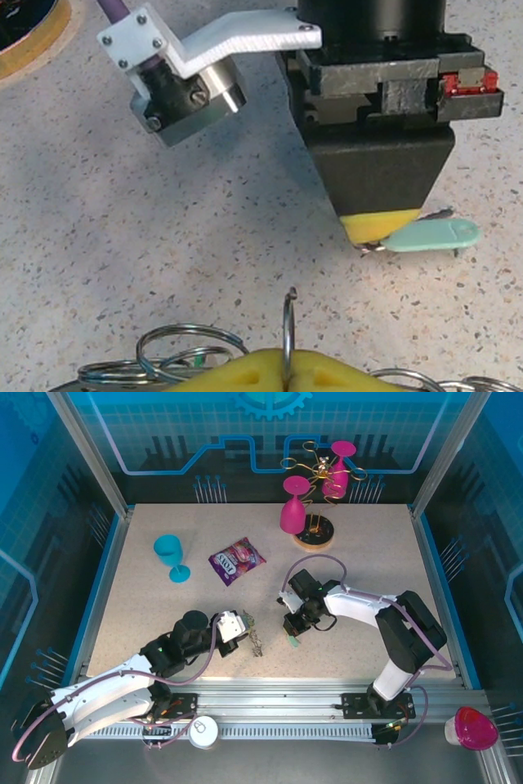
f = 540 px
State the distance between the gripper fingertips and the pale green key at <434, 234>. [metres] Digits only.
0.177
